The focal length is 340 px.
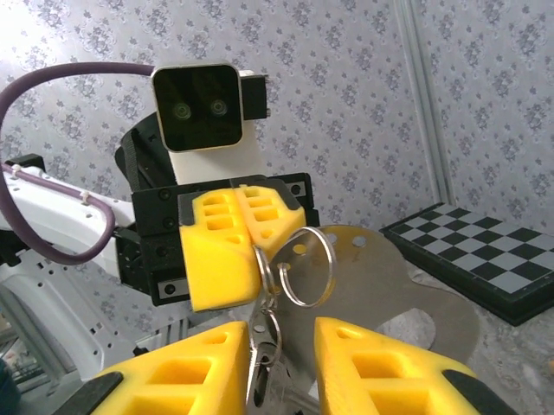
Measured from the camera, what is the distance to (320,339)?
81 millimetres

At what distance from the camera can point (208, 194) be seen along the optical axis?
16.0 centimetres

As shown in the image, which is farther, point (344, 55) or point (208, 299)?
point (344, 55)

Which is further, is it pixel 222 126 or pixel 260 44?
pixel 260 44

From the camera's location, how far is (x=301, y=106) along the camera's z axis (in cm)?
76.8

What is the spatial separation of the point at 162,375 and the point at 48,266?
43.4 cm

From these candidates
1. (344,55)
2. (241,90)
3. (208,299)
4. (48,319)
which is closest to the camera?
(208,299)

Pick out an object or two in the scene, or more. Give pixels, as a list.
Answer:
- keyring (307, 266)

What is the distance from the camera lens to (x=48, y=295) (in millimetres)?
408

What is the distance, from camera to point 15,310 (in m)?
0.640

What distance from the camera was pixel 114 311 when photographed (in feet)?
2.496

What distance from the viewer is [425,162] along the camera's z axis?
877 mm

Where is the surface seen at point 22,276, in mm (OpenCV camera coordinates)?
(-301, 81, 394)

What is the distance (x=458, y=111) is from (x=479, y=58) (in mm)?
126

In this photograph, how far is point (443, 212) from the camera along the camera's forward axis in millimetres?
784

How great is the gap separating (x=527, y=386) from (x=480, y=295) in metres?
0.154

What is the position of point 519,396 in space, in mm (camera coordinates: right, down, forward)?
(285, 223, 395)

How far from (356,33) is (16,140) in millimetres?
744
